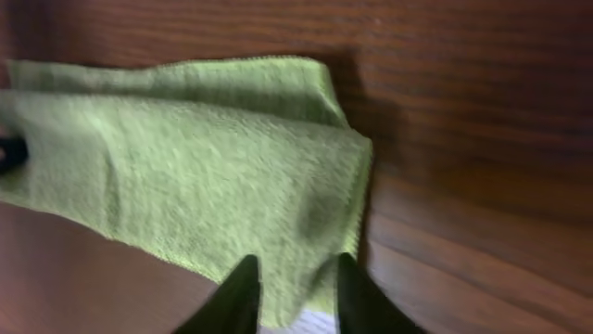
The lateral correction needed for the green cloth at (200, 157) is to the left.
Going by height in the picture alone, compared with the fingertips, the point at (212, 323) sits lower.
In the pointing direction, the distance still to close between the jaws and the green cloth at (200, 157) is 6.5 cm.
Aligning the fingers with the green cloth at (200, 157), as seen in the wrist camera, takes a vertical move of 1.3 cm up.
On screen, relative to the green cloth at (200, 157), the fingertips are lower.
